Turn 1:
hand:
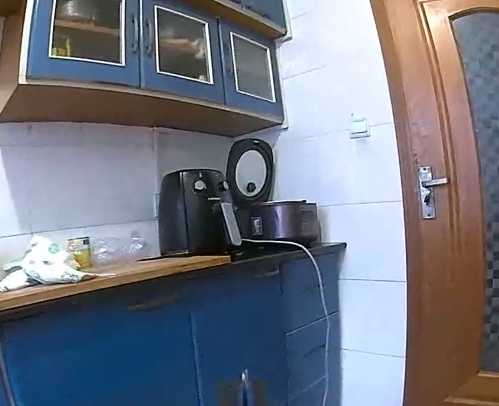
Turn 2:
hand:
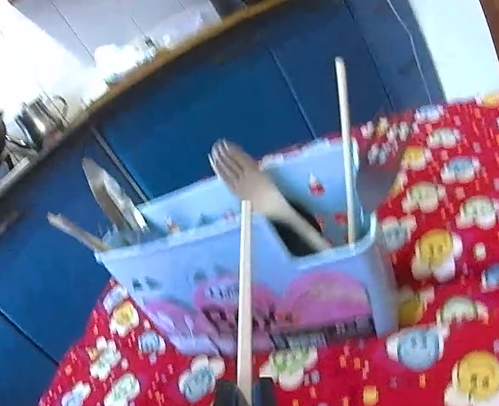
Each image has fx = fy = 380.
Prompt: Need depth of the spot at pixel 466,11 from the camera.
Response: It's roughly 109.7 cm from the lens.

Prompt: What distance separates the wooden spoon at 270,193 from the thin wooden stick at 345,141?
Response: ~5.8 cm

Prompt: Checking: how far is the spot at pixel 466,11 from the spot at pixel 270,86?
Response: Close to 86.6 cm.

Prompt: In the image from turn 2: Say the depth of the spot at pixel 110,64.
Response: The camera is 80.0 cm from the spot at pixel 110,64.

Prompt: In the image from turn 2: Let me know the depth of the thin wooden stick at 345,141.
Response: Depth: 21.4 cm.

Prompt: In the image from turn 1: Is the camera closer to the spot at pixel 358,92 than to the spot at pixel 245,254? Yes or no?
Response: No.

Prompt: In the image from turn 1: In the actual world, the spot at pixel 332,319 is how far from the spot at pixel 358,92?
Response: Straight line: 90.8 cm.

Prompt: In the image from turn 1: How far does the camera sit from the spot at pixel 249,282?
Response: It's about 106.3 cm away.

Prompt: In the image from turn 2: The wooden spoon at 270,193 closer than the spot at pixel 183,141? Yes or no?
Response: Yes.

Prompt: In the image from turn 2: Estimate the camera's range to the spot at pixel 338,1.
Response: 102.9 cm from the camera.

